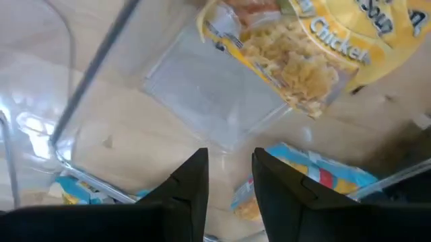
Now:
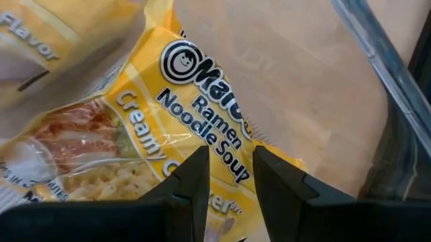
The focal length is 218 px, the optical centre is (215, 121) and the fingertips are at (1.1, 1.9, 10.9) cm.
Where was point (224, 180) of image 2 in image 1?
[365, 33]
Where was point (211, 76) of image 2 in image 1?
out of view
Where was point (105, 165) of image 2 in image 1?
[268, 22]
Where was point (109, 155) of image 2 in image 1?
[273, 13]
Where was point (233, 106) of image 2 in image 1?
out of view
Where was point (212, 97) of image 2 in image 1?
out of view
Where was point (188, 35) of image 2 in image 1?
out of view
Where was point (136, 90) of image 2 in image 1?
out of view
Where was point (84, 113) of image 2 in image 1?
out of view
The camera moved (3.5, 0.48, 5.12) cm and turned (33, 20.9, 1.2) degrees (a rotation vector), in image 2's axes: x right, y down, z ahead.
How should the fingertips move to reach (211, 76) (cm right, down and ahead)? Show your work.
Same point in image 1: out of view, so can't triangulate
Depth ≈ 11.2 cm
Right of the camera = (x - centre x) × depth / focal length = (211 - 215) × 11.2 / 218 = -0.2 cm
Down from the camera = (y - centre y) × depth / focal length = (76 - 121) × 11.2 / 218 = -2.3 cm
From the fingertips = (right, down, depth) - fingertips = (-0.2, -2.3, 11.2) - (1.1, 1.9, 10.9) = (-1.3, -4.2, 0.3) cm
Between the fingers? no
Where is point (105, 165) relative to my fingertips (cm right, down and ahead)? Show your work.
Same point in image 1: (268, 22)
Lens distortion: small
Corrected for the turn = (268, 22) rotated by (-33, -20.9, -1.2) degrees = (184, 156)
Disparity in x = 184 - 105 = 79 px
Pixels from centre = 184 - 215 = -31 px
Depth = (focal length × move right - pixels from centre × move ahead) / disparity = (218 × 3.5 - (-31) × 5.12) / 79 = (763 - (-158.72)) / 79 = 921.72 / 79 = 11.7 cm
Right of the camera = (x - centre x) × depth / focal length = (105 - 215) × 11.7 / 218 = -5.9 cm
Down from the camera = (y - centre y) × depth / focal length = (165 - 121) × 11.7 / 218 = 2.4 cm
From the fingertips = (right, down, depth) - fingertips = (-5.9, 2.4, 11.7) - (1.1, 1.9, 10.9) = (-7.0, 0.5, 0.8) cm
Between the fingers? no
